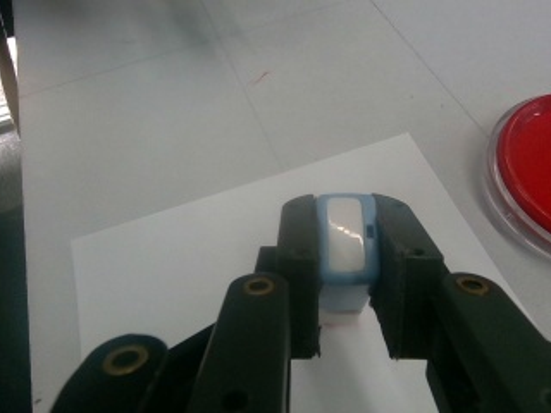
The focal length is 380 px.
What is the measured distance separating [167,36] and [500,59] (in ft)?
0.591

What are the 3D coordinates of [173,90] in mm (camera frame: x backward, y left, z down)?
(-194, 51, -59)

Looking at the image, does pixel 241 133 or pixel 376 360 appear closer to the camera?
pixel 376 360

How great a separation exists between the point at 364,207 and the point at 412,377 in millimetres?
67

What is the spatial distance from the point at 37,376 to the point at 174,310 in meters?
0.049

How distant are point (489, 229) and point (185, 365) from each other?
12.6 centimetres

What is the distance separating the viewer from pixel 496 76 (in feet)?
0.583

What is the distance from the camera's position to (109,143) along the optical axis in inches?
7.12

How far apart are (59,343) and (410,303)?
4.92 inches

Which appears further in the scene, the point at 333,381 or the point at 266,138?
the point at 266,138

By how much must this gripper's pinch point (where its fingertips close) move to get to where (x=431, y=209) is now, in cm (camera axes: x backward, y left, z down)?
(-3.6, -4.4, -0.5)

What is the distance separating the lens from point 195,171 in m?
0.168

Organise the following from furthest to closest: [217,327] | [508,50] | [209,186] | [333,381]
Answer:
[508,50] > [209,186] > [333,381] > [217,327]

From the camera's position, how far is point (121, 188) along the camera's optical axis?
16.8 centimetres

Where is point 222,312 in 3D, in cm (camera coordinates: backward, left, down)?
(-6.4, 0.9, 1.8)

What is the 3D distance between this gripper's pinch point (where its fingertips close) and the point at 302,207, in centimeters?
2.2

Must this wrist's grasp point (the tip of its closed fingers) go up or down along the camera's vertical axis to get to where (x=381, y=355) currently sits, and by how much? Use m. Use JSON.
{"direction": "down", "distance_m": 0.044}

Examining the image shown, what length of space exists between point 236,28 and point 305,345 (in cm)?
19.1

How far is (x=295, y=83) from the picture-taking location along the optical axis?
0.618 feet

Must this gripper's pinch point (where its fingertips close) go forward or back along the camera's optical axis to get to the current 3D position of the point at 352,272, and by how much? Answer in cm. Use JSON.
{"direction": "back", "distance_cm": 2.7}

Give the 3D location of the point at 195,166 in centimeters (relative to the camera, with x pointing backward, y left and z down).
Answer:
(-17.0, 3.5, -1.8)

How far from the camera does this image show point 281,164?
0.542 ft

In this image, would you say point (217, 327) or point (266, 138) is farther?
point (266, 138)

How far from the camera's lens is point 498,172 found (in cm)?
14.0

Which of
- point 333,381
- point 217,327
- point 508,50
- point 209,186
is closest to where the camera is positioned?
point 217,327

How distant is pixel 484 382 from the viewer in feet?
0.162

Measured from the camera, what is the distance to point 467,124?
165 mm
